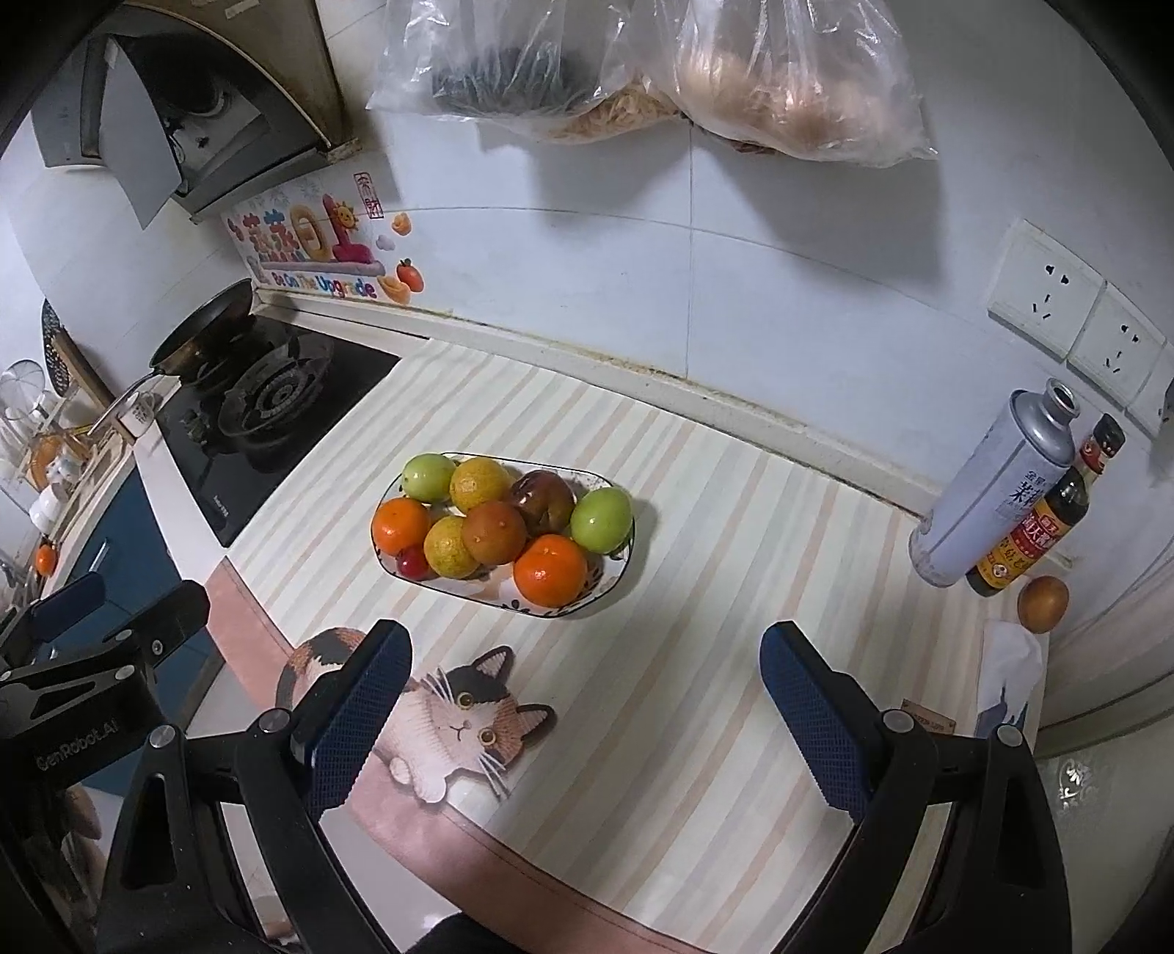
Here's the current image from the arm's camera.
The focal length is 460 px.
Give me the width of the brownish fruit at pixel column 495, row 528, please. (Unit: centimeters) 5.4 centimeters
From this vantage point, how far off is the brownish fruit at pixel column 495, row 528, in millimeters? 364 millimeters
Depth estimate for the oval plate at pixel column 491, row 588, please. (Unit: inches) 16.5 inches
